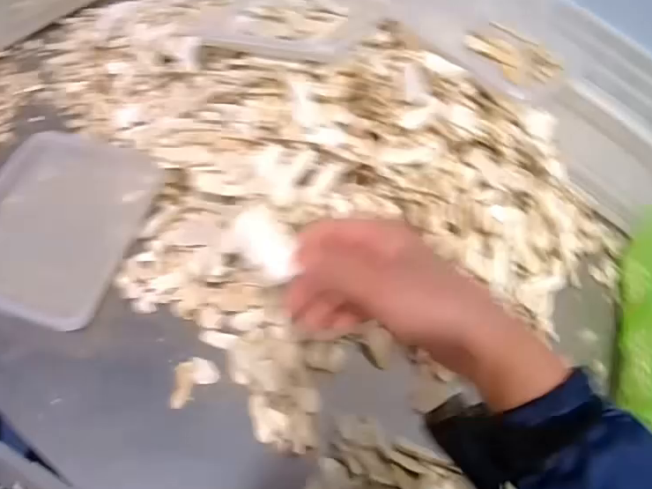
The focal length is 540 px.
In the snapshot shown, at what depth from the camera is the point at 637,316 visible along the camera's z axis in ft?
1.971

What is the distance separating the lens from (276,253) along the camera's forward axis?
30.1cm

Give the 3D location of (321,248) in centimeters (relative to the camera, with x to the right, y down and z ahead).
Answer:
(-0.3, 0.2, 31.1)

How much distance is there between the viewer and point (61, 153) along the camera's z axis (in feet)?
2.074

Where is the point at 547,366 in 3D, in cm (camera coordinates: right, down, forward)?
(12.0, 6.4, 27.0)

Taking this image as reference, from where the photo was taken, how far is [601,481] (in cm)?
24.3

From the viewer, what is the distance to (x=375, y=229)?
305 mm

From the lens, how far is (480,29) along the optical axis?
2.203 feet

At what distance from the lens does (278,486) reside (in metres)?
0.448

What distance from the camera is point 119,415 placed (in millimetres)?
461

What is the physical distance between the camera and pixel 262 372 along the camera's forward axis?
0.514m
